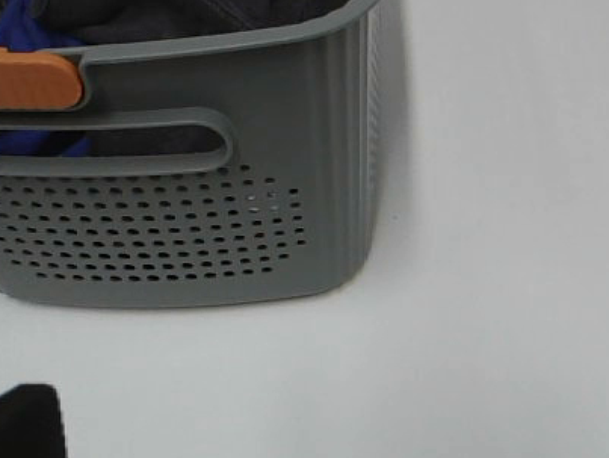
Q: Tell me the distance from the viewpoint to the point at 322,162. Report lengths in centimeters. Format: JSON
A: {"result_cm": 35.2}
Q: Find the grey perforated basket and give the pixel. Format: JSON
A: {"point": [168, 197]}
